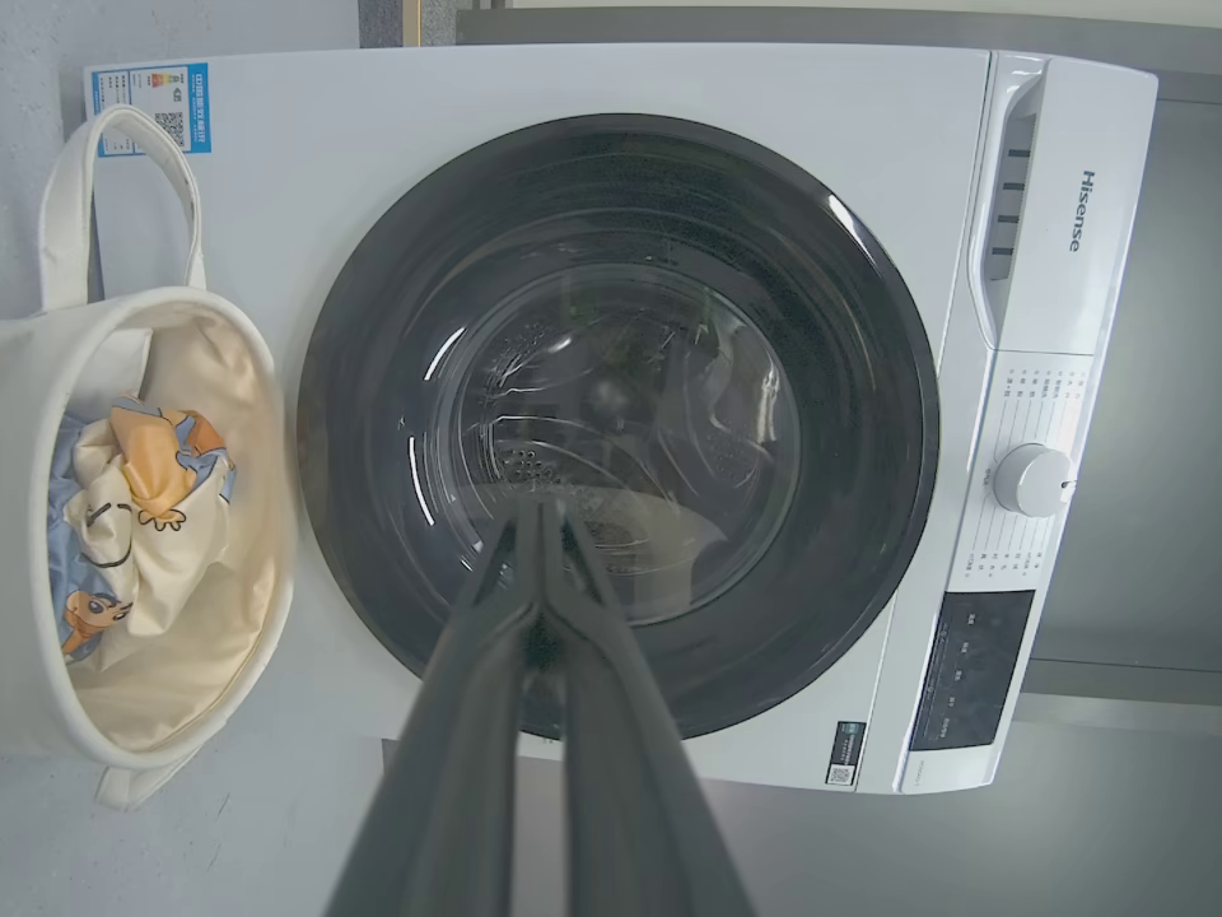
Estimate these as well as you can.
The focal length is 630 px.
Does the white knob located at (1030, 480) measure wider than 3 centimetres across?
Yes.
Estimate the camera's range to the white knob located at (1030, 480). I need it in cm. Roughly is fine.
47 centimetres.
